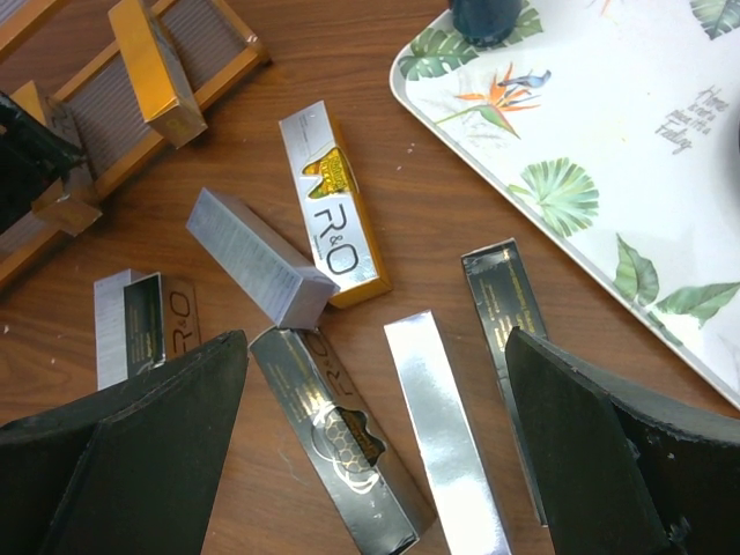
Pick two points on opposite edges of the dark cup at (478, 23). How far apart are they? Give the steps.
Actual size ≈ 5.4 cm
Edge pixels: (453, 23), (515, 23)
Size in the image = 515 − 453 = 62 px
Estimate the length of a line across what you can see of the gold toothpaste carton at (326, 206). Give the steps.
Actual size ≈ 5.1 cm
Edge pixels: (303, 214), (359, 195)
Size in the image = √((359 − 303)² + (214 − 195)²) = 59 px
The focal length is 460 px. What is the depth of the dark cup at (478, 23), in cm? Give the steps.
Depth = focal length × actual size ÷ size in the image = 460 × 5.4 ÷ 62 = 40.1 cm
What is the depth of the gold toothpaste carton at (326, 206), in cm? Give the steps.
Depth = focal length × actual size ÷ size in the image = 460 × 5.1 ÷ 59 = 39.8 cm
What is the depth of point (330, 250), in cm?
37.5
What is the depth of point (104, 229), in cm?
51.0
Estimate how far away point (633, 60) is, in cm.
38.0
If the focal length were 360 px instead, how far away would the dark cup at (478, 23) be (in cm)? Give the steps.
Depth = focal length × actual size ÷ size in the image = 360 × 5.4 ÷ 62 = 31.4 cm
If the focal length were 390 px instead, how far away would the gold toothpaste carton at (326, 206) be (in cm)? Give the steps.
Depth = focal length × actual size ÷ size in the image = 390 × 5.1 ÷ 59 = 33.7 cm
